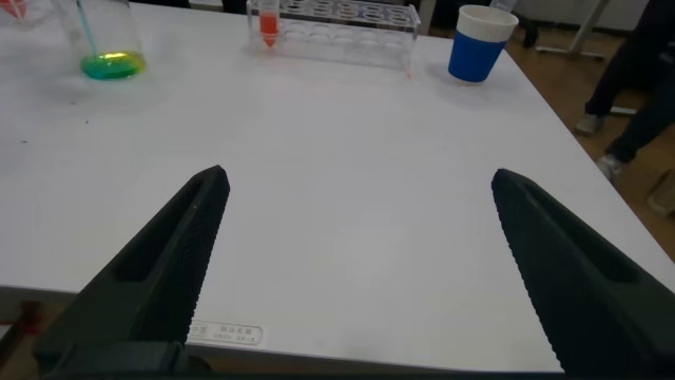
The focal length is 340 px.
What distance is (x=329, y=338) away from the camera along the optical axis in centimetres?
21.8

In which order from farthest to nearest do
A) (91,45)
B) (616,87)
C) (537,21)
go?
(537,21) > (616,87) > (91,45)

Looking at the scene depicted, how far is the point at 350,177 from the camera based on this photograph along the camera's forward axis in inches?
12.99

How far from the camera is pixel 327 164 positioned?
1.120 feet

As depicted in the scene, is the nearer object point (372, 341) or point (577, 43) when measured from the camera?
point (372, 341)

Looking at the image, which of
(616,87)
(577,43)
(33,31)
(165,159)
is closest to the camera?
(165,159)

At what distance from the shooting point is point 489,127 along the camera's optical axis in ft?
1.385

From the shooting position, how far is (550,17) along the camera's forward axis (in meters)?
3.047

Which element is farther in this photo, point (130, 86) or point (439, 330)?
point (130, 86)

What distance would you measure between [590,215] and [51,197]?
0.477 meters

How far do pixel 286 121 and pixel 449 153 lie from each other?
185 mm

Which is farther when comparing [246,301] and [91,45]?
[91,45]

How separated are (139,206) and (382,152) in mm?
232

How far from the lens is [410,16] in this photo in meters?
0.502

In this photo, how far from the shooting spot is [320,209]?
0.296m

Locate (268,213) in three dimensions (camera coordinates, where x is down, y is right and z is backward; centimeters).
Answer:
(1.6, -5.5, -28.6)

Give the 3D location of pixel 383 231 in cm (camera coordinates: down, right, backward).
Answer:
(3.1, 4.1, -28.5)

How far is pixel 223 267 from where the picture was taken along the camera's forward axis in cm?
24.6

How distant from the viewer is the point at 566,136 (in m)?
0.425

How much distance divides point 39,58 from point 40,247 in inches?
13.41

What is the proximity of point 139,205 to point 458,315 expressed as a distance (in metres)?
0.260

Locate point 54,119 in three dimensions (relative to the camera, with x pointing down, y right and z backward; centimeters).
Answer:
(-7.7, -29.1, -35.1)

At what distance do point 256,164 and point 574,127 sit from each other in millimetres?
2109
